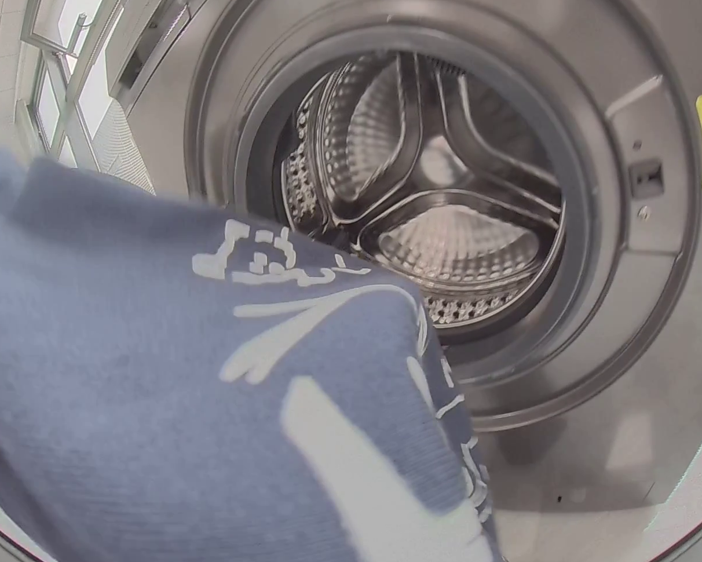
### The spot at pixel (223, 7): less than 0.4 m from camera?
Yes.

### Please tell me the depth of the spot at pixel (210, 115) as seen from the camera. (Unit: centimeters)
24.9 cm.

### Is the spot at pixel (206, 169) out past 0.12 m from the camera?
Yes.

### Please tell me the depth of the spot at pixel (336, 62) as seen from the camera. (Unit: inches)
7.0 in.

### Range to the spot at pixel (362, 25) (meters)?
0.153 m.

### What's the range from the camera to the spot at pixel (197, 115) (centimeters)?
25.4 cm.

